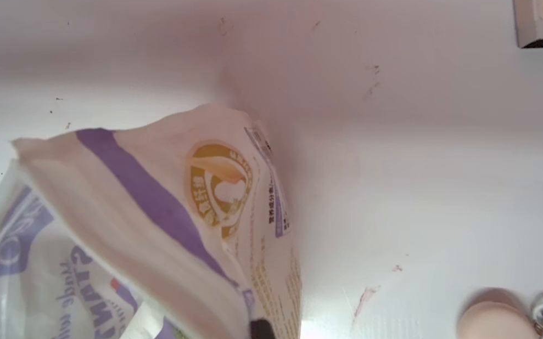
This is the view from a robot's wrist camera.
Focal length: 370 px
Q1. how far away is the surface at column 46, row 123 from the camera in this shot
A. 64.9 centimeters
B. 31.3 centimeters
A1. B

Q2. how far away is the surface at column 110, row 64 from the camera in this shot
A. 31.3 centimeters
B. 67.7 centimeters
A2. A

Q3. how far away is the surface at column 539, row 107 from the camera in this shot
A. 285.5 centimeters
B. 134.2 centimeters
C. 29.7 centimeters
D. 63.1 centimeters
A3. C

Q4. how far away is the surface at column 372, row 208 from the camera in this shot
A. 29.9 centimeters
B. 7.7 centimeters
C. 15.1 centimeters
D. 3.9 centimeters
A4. A

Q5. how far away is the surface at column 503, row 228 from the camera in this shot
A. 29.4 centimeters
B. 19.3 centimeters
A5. A

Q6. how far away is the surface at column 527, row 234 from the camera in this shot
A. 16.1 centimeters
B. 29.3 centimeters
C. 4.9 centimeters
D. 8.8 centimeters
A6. B

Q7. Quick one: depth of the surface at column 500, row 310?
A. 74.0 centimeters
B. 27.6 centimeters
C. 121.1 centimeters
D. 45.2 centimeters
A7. B

